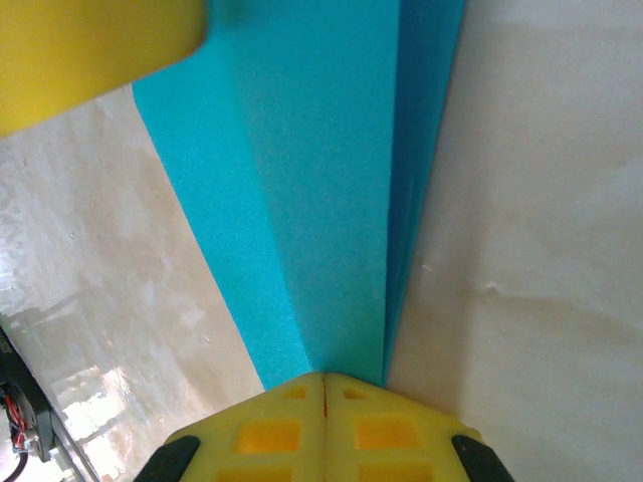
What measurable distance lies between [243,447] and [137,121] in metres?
0.10

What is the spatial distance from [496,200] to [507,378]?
0.03 meters

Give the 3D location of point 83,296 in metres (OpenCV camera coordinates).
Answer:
(-0.118, 0.025, 0.194)

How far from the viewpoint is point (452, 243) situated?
2.61 inches

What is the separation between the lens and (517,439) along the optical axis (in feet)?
0.22

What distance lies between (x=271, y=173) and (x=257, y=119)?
0.038 feet

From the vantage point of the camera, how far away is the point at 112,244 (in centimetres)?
15.7

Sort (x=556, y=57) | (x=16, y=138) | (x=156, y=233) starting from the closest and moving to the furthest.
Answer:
1. (x=556, y=57)
2. (x=156, y=233)
3. (x=16, y=138)

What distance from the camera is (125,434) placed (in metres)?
0.20

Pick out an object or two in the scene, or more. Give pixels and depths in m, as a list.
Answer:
- folded layers (322, 201): 0.080 m

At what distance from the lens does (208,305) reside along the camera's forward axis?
12.1cm

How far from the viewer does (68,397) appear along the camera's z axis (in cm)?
26.2

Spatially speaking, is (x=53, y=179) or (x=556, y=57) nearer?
(x=556, y=57)

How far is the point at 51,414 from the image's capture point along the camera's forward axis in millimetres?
314

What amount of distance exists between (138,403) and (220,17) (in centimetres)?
16.8

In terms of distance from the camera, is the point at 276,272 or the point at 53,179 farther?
the point at 53,179

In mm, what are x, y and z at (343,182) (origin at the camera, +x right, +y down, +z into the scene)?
(4, -12, 76)

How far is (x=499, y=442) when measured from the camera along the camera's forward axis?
0.07m
